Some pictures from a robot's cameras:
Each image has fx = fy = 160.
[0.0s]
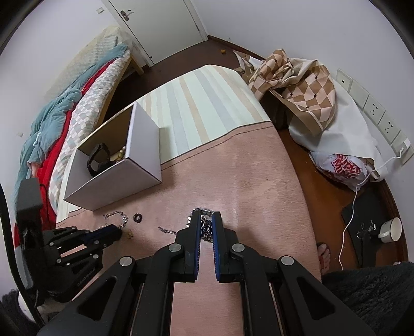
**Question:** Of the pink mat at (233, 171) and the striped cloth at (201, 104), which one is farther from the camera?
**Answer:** the striped cloth

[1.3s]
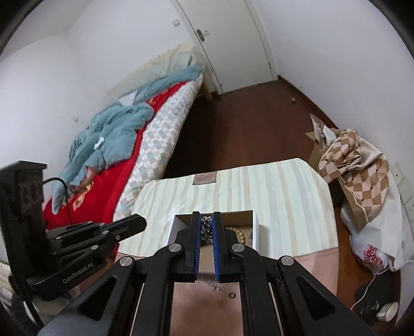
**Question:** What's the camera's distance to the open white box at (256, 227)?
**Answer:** 10.1 inches

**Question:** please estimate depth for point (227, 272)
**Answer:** 2.5 inches

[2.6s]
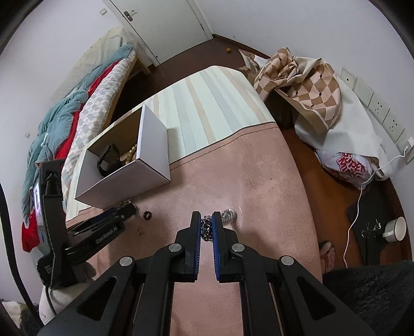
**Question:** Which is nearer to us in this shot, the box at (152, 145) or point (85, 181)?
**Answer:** the box at (152, 145)

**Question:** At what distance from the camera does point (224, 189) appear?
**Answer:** 7.7 inches

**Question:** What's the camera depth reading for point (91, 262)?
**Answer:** 9.1 inches

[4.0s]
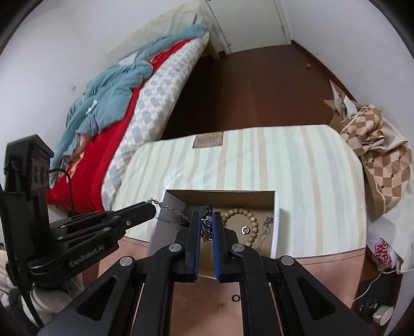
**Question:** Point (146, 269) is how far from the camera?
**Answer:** 2.4 inches

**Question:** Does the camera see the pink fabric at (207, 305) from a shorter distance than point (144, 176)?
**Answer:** yes

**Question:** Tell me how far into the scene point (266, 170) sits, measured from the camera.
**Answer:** 11.0 inches

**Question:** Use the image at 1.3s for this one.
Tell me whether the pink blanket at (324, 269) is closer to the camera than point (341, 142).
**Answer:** yes

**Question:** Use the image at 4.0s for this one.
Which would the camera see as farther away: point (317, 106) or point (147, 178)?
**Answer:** point (317, 106)

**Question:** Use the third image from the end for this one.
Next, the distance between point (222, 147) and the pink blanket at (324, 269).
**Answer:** 46.1 inches

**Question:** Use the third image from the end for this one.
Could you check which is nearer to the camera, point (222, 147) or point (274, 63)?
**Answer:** point (222, 147)

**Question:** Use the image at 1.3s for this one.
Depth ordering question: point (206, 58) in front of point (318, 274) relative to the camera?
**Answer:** no

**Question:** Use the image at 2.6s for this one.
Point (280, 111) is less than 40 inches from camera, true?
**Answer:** yes

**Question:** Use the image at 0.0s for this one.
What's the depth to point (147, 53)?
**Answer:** 62.8 inches

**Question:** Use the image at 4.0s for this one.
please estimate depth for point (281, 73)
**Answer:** 42.9 inches

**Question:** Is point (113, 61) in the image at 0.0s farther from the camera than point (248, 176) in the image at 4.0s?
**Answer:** yes

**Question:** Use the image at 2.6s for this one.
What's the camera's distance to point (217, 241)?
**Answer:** 3.2 inches

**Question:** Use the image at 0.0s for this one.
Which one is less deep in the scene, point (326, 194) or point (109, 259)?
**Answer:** point (109, 259)

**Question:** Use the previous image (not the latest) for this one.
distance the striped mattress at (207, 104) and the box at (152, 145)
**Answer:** 5.3 inches

